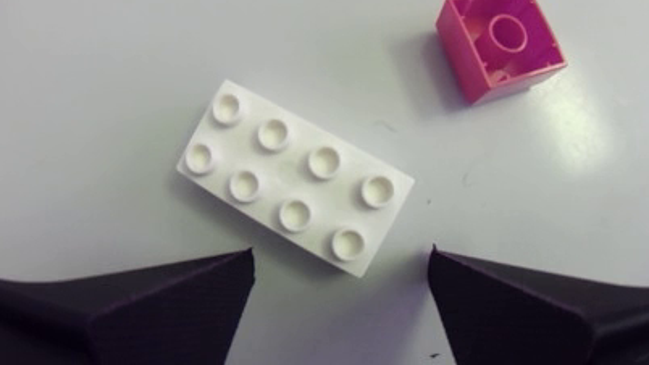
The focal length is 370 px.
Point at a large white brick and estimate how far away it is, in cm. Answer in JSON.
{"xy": [296, 178], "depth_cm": 10.0}
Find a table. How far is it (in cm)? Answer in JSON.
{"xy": [65, 46], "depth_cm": 13.1}
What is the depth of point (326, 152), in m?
0.100
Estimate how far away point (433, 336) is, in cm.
11.1
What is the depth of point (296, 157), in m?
0.101
